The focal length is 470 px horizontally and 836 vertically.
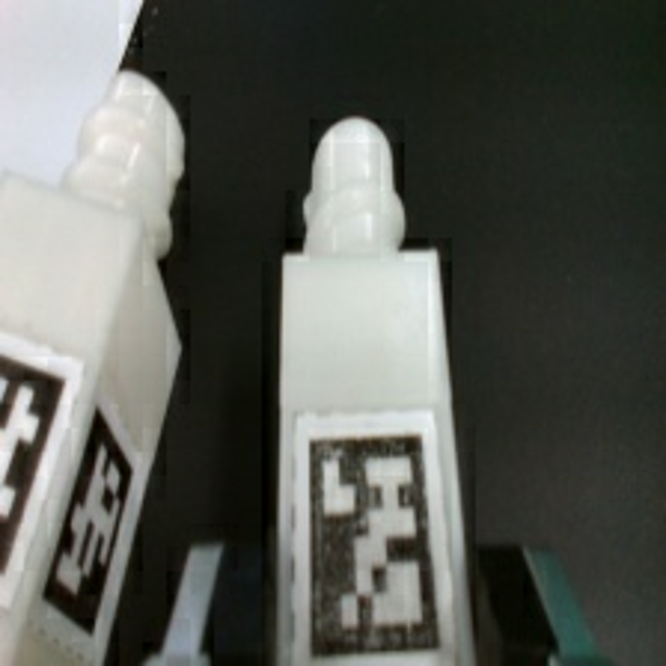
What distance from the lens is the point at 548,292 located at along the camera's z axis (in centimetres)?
12.7

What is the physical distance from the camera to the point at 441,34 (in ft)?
0.51

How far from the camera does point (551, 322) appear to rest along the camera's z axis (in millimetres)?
124

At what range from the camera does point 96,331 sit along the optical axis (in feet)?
0.28

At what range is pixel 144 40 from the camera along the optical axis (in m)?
0.15

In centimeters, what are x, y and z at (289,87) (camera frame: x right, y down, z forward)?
(-1.5, -4.2, 14.6)

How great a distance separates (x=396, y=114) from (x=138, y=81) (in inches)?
2.88

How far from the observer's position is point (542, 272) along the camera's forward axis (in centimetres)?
12.9

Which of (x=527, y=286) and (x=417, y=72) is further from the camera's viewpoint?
(x=417, y=72)

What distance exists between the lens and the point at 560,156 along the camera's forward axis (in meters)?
0.14

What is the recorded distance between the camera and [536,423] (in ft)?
0.38

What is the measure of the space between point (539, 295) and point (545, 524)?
0.118 feet

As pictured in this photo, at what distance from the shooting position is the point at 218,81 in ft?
0.48

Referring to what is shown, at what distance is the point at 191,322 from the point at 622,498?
10.8 centimetres

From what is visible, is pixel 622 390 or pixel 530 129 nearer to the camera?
pixel 622 390

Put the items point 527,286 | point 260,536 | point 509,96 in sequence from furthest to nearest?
point 509,96 > point 527,286 > point 260,536

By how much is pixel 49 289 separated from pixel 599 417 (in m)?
0.12

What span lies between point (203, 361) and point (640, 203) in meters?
0.13

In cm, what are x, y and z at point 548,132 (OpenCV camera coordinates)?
(6.4, -3.4, 14.4)

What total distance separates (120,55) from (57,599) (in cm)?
10.1

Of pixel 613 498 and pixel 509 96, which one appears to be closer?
pixel 613 498

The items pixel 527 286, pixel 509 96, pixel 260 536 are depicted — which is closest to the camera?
pixel 260 536

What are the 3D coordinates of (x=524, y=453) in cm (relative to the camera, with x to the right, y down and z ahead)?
(4.5, 1.7, 11.4)
